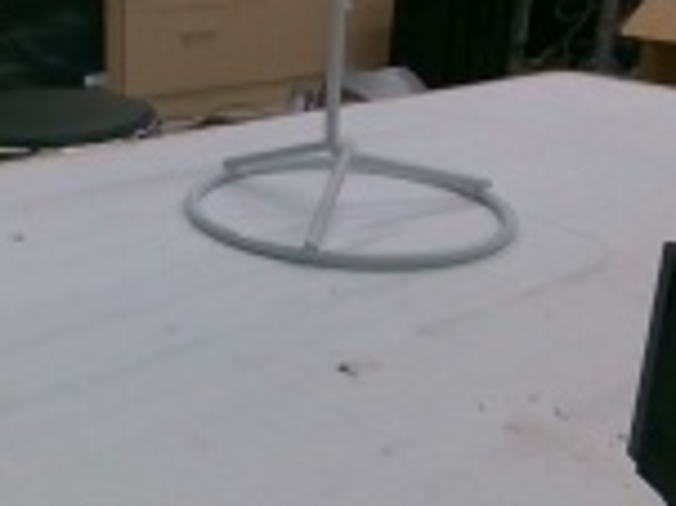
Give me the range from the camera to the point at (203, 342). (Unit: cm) 33.8 cm
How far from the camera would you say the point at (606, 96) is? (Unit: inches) 33.7 in
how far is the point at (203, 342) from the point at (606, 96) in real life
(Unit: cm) 60.2 cm
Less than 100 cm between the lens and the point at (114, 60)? no
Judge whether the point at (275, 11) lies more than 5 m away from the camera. no
